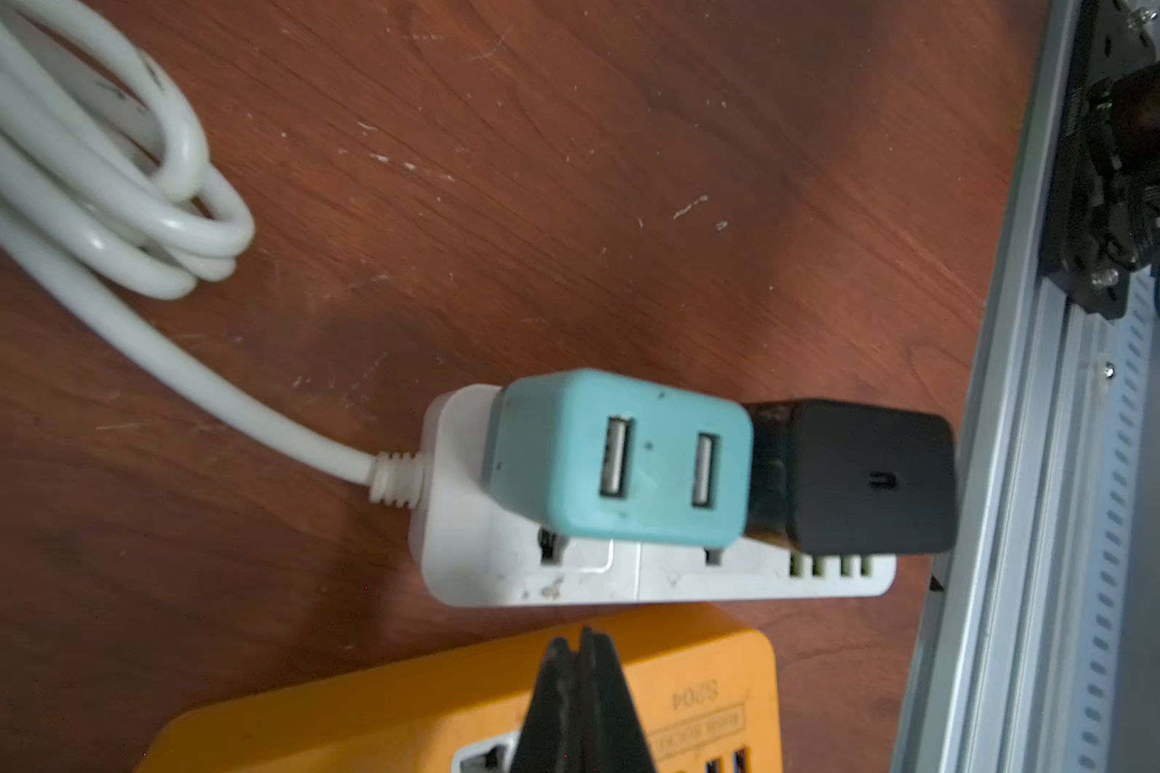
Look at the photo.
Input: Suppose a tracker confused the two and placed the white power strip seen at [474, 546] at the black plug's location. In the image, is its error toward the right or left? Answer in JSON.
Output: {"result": "right"}
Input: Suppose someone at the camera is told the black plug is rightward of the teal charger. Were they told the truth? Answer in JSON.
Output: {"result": "yes"}
